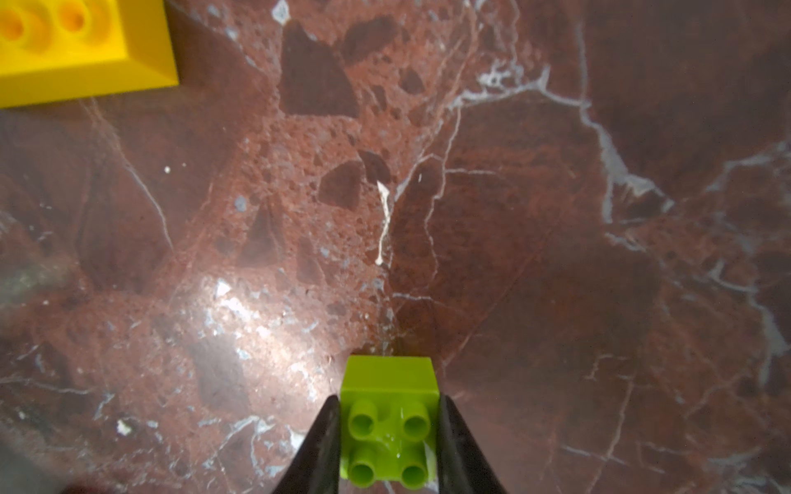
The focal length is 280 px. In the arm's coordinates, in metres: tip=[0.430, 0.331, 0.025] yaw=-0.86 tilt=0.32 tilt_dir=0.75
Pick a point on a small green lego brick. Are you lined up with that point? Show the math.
Small green lego brick: at (389, 385)
Going straight down, the gripper lands at: (388, 407)
Gap right in the image ≈ 0.001 m
Gap up in the image ≈ 0.011 m
Image right, in the arm's axes = (cos(yaw), sin(yaw)) = (cos(-0.86), sin(-0.86)) = (0.652, -0.758)
Image up, in the arm's axes = (-sin(yaw), cos(yaw)) = (0.758, 0.652)
Move = gap right × image right + gap up × image up = 0.001 × (0.652, -0.758) + 0.011 × (0.758, 0.652) = (0.009, 0.006) m
Target = tip + move = (0.430, 0.331) + (0.009, 0.006) = (0.439, 0.337) m
Distance to move = √(0.009² + 0.006²) = 0.011 m
Lined up (within 0.02 m)? 0.011 < 0.02, so yes
